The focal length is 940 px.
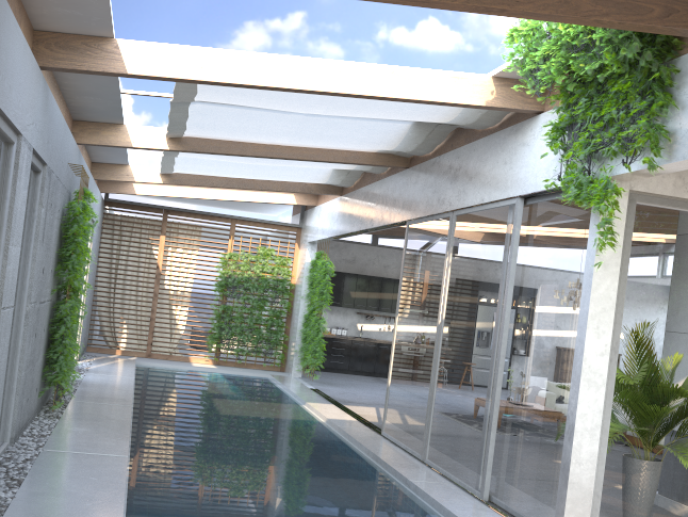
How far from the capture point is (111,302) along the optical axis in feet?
63.3

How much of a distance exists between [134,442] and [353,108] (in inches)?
158

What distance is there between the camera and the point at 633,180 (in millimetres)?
6912

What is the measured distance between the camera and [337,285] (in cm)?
2162

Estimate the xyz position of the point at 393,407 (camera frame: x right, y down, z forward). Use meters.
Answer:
(0.61, 1.83, 11.52)

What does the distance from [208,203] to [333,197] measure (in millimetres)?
3666

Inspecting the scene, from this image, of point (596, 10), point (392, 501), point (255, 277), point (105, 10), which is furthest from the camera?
point (255, 277)

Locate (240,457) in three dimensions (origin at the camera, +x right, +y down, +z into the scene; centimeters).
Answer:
(-104, 200, 942)

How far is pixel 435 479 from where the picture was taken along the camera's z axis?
917 cm

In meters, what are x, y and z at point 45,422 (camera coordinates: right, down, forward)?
(-3.07, 1.69, 9.69)

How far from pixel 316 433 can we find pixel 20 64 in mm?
6808

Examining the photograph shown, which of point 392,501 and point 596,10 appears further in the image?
point 392,501

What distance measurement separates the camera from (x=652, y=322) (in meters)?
6.99

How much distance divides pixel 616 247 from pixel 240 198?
12.6 metres

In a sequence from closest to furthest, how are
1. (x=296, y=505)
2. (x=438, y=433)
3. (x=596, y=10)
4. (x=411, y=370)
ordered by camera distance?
(x=596, y=10)
(x=296, y=505)
(x=438, y=433)
(x=411, y=370)

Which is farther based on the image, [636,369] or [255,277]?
[255,277]

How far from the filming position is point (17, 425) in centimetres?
840

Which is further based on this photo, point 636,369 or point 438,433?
point 438,433

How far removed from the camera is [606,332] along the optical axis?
22.5 ft

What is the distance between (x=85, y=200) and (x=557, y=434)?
20.9 feet

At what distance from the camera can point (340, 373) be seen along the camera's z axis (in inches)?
841

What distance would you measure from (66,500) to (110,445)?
7.72 feet

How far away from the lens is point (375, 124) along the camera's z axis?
1046 cm
